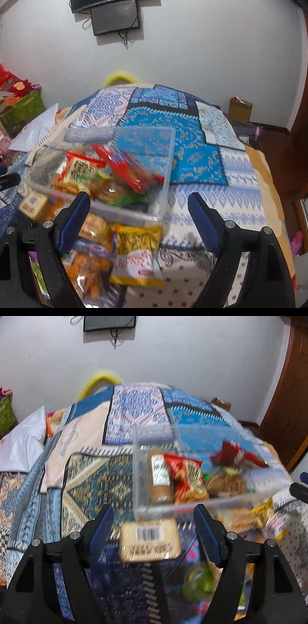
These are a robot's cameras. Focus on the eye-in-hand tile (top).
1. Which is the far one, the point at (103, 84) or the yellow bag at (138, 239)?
the point at (103, 84)
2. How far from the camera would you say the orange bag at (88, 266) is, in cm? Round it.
13 centimeters
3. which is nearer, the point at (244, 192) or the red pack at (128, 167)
the red pack at (128, 167)
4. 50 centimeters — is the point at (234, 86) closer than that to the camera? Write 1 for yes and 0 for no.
0
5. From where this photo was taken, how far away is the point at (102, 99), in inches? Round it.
19 inches
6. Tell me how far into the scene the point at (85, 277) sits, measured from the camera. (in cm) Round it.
11 centimeters
